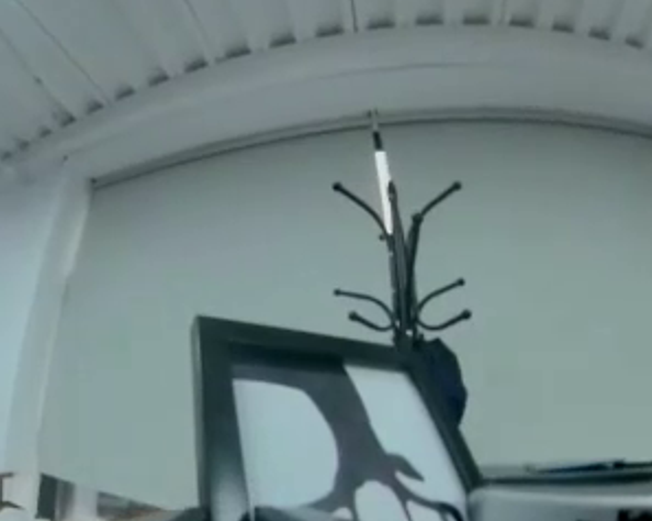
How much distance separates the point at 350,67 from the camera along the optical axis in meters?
1.48

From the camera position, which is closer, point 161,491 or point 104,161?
point 161,491

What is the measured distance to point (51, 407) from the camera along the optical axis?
3.626 feet

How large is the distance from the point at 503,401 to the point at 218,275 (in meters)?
1.17

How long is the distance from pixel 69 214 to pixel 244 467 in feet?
6.63

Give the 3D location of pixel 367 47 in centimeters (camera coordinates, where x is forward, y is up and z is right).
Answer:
(147.7, 95.0, 22.9)

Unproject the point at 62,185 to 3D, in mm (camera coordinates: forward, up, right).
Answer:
(1514, 514, -1436)

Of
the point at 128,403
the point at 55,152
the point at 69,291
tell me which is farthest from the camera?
the point at 55,152

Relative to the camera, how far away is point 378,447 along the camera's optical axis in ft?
0.46

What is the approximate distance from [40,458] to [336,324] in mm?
1552

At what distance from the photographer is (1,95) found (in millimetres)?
1288

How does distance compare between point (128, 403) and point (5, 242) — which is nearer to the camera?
point (128, 403)

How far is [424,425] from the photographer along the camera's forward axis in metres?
0.16

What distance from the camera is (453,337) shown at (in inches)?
46.41

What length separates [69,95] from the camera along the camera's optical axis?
1477mm

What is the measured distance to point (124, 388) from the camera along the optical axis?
114.5cm

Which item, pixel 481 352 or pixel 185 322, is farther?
pixel 185 322

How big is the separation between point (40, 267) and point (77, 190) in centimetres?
57.3

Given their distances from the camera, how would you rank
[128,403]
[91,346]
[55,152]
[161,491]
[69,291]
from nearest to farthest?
[161,491] → [128,403] → [91,346] → [69,291] → [55,152]

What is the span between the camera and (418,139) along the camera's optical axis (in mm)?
1583

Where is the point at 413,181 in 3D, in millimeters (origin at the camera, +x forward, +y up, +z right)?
(1480, 334, 372)

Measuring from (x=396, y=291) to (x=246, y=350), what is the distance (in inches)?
25.16

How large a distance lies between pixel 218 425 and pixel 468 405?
117.5 centimetres
